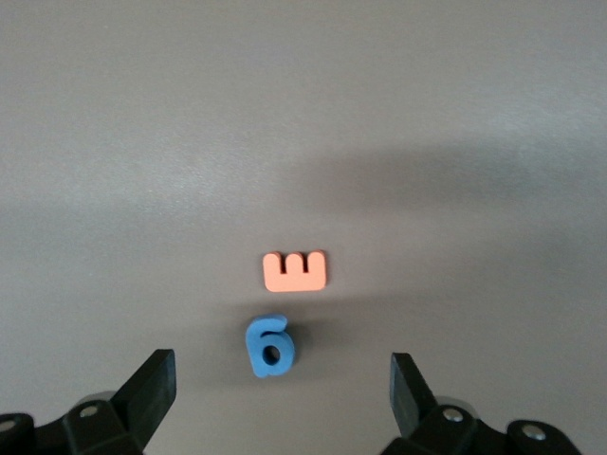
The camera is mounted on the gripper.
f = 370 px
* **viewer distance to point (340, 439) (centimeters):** 21.1
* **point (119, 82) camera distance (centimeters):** 19.0
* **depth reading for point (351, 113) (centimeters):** 18.5
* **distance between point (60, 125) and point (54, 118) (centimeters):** 0.5
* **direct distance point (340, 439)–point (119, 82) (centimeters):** 23.0
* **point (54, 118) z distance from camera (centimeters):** 19.5
